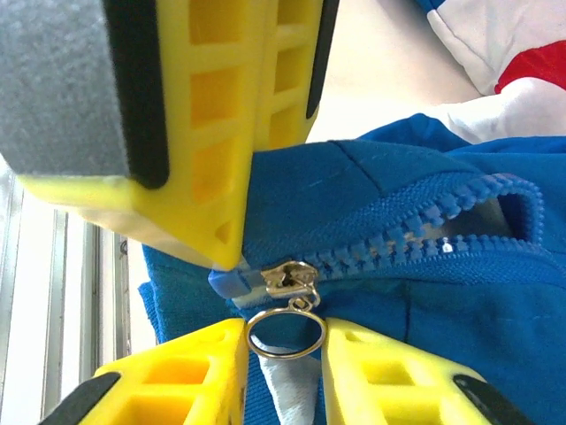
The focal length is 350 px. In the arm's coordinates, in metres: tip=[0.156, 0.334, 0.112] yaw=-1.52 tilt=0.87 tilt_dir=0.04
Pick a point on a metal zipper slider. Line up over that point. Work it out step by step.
Metal zipper slider: pixel (292, 281)
Where the gripper would land: (286, 336)
Offset right in the picture: about 0.001 m
Offset up in the picture: about 0.010 m
Picture right, in the arm's axes = (cos(yaw), sin(yaw)) = (cos(-1.52), sin(-1.52)) = (0.051, -0.999)
Picture up, in the arm's axes = (-sin(yaw), cos(yaw)) = (0.999, 0.051)
Move = offset right * picture right + offset up * picture up = 0.001 * (0.051, -0.999) + 0.010 * (0.999, 0.051) = (0.010, 0.000) m
Goal = tip + move = (0.156, 0.334) + (0.010, 0.000) = (0.166, 0.334) m
Length of the move = sqrt(0.010^2 + 0.000^2) = 0.010 m
Lined up already (within 0.02 m)? 0.010 < 0.02, so yes
